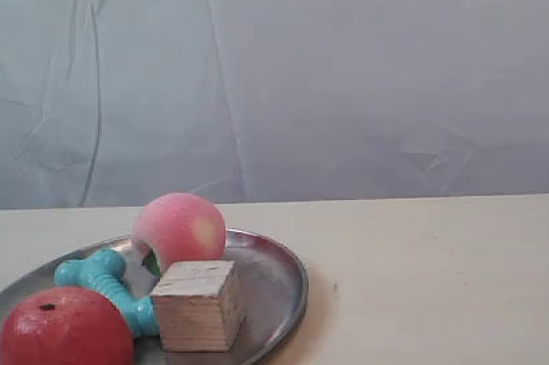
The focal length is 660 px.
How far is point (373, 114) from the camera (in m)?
0.787
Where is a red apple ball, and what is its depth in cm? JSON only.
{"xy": [65, 349], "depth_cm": 41.3}
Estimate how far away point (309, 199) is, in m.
0.856
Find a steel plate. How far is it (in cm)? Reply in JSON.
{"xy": [271, 311], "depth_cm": 53.1}
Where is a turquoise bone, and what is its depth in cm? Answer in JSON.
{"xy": [105, 281], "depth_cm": 55.3}
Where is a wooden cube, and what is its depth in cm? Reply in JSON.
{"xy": [195, 303], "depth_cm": 47.3}
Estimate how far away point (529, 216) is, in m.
0.642
